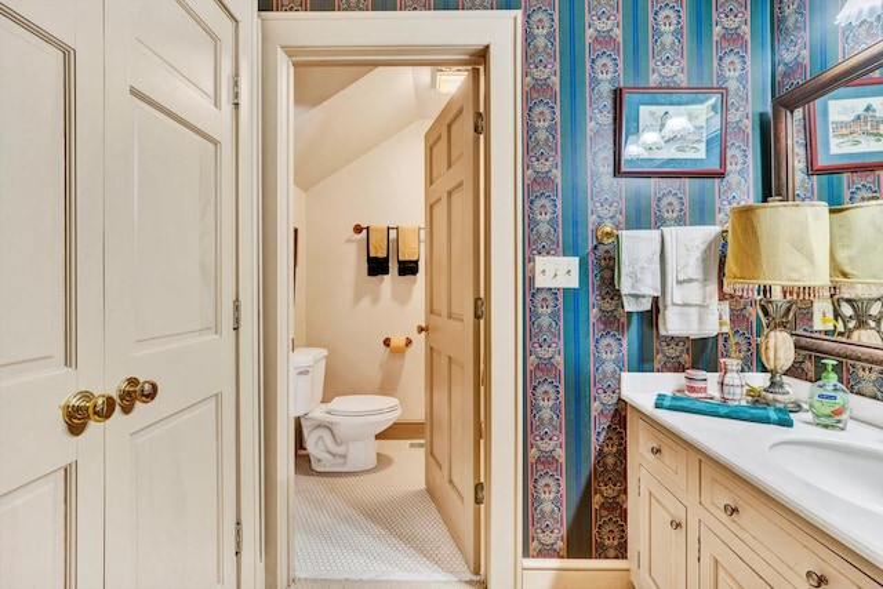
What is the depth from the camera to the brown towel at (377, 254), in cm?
331.8
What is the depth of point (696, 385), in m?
1.586
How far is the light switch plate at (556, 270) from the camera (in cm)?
170.2
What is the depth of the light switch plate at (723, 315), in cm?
167.9
